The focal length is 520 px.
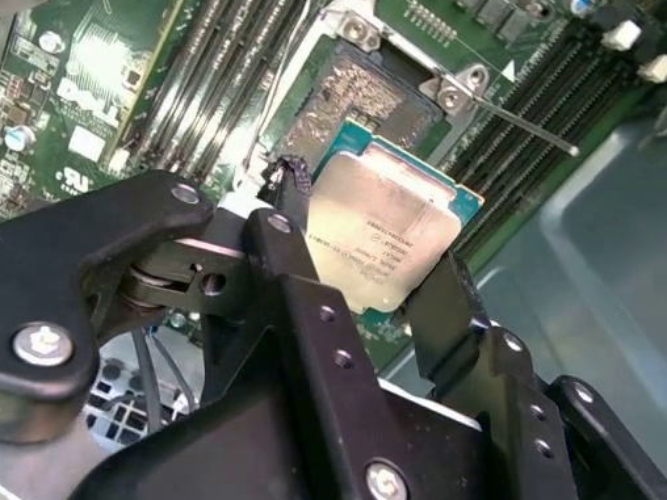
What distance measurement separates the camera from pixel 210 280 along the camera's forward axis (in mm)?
109

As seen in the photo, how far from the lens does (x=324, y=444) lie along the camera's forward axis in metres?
0.065

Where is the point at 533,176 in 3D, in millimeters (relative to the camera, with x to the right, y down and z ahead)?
(89, -33, 232)

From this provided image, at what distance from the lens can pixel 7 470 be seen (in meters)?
0.058

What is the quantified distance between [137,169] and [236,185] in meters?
0.043

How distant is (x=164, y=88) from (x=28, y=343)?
0.172 meters

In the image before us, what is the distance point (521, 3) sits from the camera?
19.9cm

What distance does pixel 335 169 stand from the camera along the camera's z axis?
0.459ft

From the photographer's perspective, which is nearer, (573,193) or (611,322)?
(611,322)

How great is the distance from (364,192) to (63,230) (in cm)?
8.0

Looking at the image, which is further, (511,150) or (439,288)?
(511,150)

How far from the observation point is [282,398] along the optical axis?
77 millimetres

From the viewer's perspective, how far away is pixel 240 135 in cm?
22.4

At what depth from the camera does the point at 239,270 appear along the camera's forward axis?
108mm

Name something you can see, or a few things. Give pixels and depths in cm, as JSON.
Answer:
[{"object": "cpu", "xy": [390, 223], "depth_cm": 14.7}, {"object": "thin lever", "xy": [532, 127], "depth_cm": 22.2}, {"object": "socket", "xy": [364, 97], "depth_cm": 21.6}]

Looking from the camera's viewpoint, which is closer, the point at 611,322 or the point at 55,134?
the point at 611,322

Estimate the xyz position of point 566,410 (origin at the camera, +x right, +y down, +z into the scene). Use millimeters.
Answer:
(50, 34, 110)

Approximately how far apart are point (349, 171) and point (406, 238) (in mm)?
26
